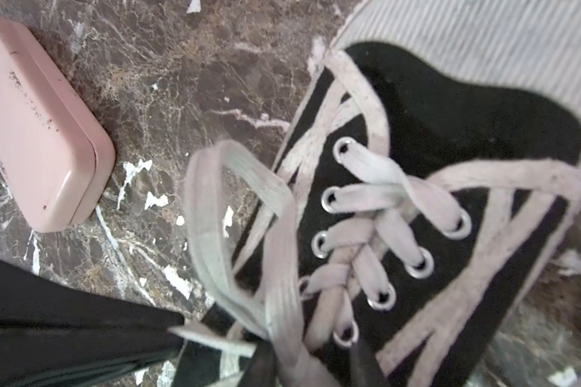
The shoe stays put while the pink case at (x=51, y=148) is moved to it. Is that move closer to the camera or farther from the camera?
closer
In the photo, does the shoe lie right or left of the pink case at (x=51, y=148)?
right
